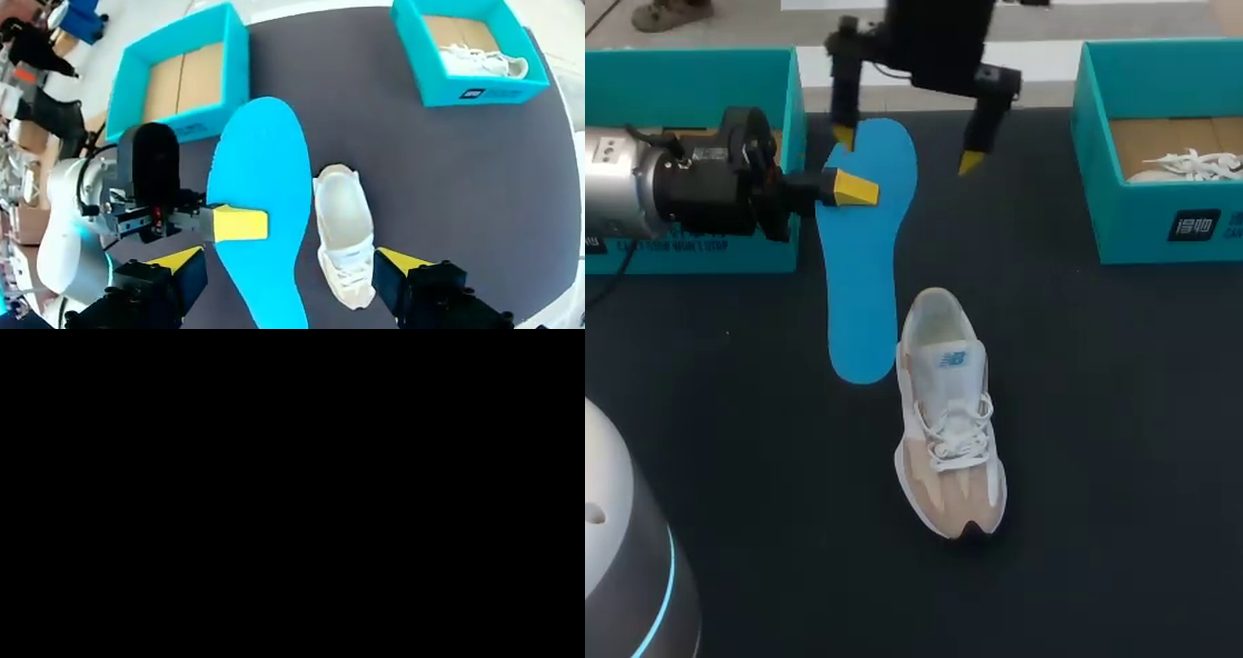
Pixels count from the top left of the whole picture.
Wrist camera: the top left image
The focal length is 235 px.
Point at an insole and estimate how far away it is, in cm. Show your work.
Position in the image: (258, 193)
Opposite edges: (214, 218), (309, 221)
Apparent span = √((309 − 214)² + (221 − 218)²) = 95 px
Actual span ≈ 7.0 cm
Distance from the camera = focal length × actual span / apparent span = 235 × 7.0 / 95 = 17.3 cm
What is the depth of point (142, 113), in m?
0.61
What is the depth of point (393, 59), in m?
0.49
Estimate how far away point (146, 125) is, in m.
0.18
